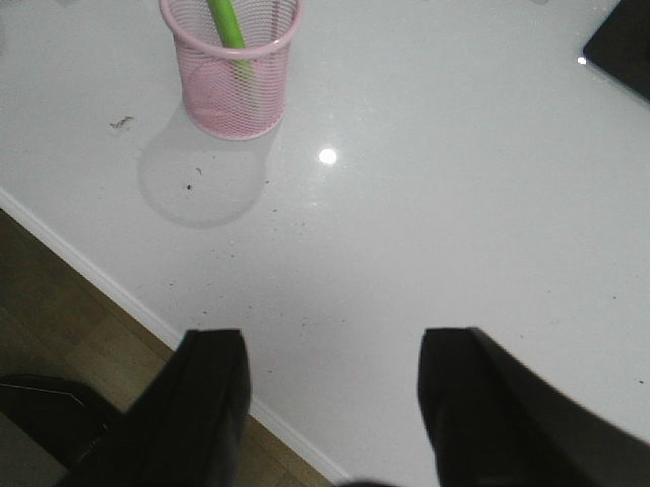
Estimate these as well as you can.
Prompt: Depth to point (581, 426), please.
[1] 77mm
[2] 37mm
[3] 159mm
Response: [1] 77mm

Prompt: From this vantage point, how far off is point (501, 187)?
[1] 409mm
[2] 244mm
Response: [1] 409mm

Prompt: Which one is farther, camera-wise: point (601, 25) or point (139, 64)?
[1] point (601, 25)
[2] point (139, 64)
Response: [1] point (601, 25)

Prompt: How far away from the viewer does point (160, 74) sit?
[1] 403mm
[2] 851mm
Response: [1] 403mm

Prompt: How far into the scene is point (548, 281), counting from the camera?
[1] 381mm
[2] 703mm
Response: [1] 381mm

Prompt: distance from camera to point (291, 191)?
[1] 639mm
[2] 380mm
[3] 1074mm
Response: [2] 380mm

